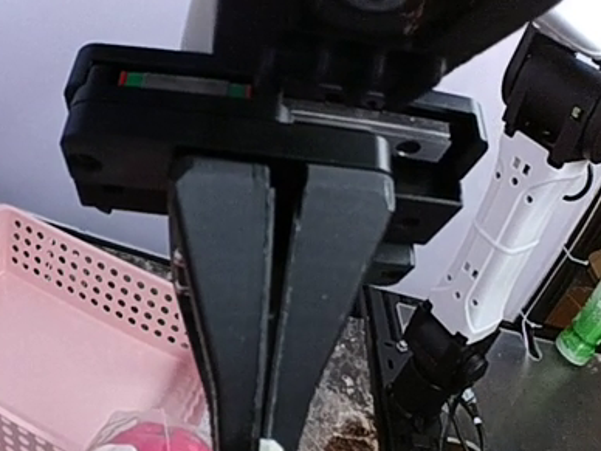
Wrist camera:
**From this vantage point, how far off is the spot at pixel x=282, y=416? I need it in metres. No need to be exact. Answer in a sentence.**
The depth is 0.10 m.

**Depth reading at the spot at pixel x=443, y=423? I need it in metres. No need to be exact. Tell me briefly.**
Roughly 0.55 m.

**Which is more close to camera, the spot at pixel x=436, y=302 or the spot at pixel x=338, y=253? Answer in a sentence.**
The spot at pixel x=338, y=253 is closer.

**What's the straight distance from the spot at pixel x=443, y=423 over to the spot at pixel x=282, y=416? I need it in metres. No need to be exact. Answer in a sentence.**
The distance is about 0.52 m.

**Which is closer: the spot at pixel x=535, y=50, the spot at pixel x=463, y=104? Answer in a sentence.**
That would be the spot at pixel x=463, y=104.

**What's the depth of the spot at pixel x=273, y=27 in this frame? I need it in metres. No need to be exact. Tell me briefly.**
0.07 m or so.

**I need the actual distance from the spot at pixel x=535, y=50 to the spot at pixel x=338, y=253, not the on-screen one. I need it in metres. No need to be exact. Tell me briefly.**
Roughly 0.33 m.

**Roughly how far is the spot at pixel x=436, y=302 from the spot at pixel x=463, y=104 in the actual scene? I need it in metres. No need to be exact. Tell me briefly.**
Somewhere around 0.38 m.

